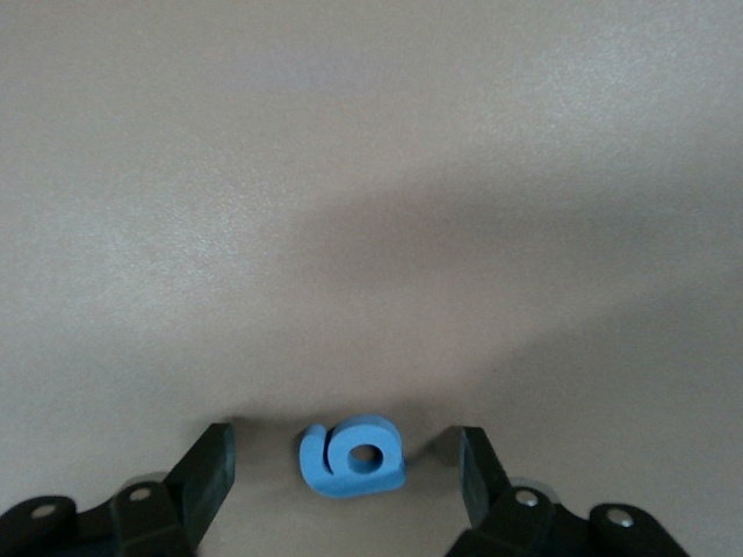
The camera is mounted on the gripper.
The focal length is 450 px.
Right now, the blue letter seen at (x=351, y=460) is 2 centimetres from the gripper tips.
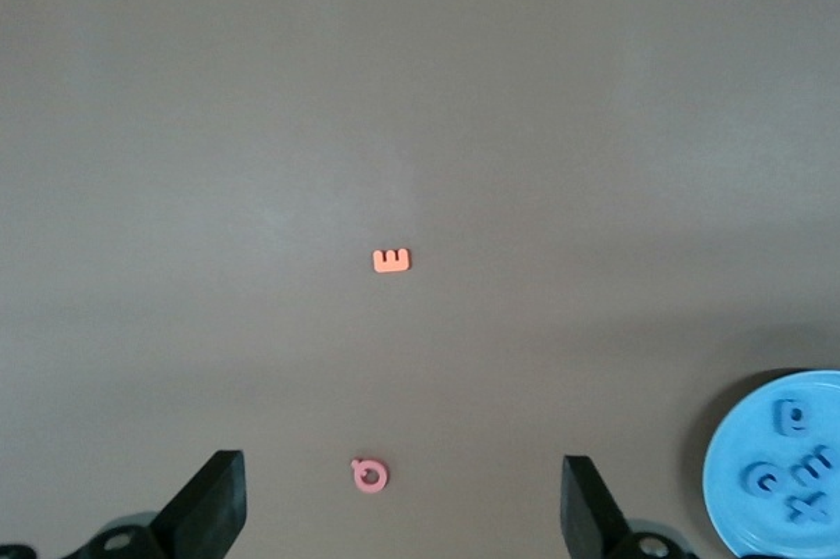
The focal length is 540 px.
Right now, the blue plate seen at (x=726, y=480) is 44 centimetres from the gripper tips.
